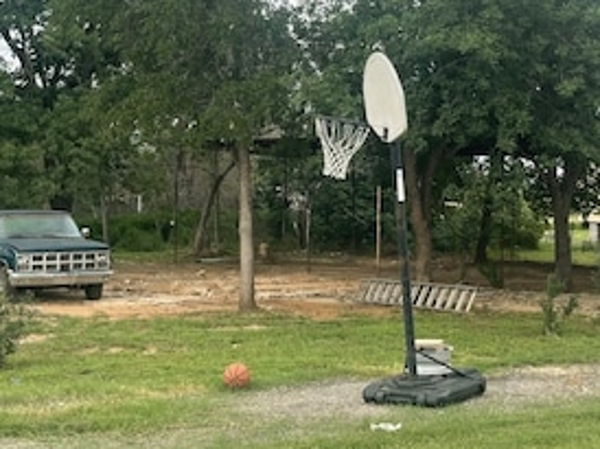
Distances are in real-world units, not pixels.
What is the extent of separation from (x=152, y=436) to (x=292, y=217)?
2841 centimetres

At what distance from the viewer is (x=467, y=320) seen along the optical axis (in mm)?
14733

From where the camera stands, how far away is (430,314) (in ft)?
51.6

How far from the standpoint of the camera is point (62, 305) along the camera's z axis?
55.7 feet

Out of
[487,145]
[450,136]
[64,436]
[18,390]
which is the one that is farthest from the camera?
[487,145]

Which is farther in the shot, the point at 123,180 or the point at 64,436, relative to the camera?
the point at 123,180

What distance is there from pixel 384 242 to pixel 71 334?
68.8ft

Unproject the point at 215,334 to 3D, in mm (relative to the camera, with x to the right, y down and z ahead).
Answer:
(-1046, 1366, 12724)

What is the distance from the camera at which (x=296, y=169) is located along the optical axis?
103 ft

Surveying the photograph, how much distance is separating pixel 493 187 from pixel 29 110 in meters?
11.1

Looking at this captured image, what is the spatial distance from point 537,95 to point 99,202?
18.9 metres

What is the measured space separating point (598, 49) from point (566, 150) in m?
2.23

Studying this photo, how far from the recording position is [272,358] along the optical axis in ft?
33.2

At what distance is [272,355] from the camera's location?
33.8 ft

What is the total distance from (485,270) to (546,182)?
2.61 metres

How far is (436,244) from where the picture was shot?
30314 mm

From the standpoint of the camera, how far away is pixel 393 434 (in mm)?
6334

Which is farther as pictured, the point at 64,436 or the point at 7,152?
the point at 7,152

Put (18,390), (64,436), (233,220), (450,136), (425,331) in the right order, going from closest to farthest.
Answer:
(64,436), (18,390), (425,331), (450,136), (233,220)

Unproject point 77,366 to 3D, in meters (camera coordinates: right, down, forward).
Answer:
(-2.13, 1.36, 9.85)

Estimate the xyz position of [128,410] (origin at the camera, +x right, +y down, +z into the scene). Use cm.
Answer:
(-119, 129, 712)

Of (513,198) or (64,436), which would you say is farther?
(513,198)

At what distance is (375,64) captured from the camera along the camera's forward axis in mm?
8001
